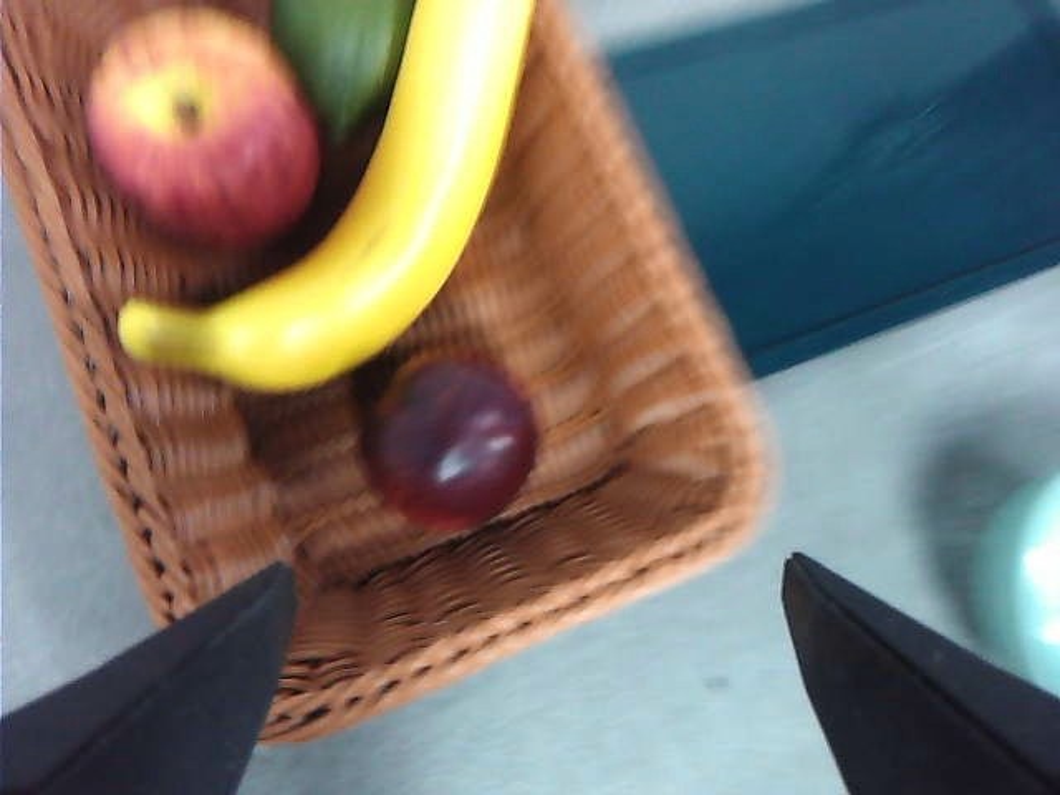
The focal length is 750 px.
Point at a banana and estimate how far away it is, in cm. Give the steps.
Location: (373, 231)
Edge pixels: (210, 375), (528, 44)
Apparent size = √((528 - 210)² + (375 - 44)²) = 459 px
Physical size ≈ 16.1 cm
Depth = focal length × physical size / apparent size = 750 × 16.1 / 459 = 26.3 cm
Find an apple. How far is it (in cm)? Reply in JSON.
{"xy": [201, 125], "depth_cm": 23.4}
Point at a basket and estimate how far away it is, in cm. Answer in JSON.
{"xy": [663, 380], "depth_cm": 27.1}
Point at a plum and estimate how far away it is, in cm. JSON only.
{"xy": [449, 444], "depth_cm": 22.8}
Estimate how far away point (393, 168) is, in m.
0.262
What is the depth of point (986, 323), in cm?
33.9
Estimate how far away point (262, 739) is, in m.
0.213
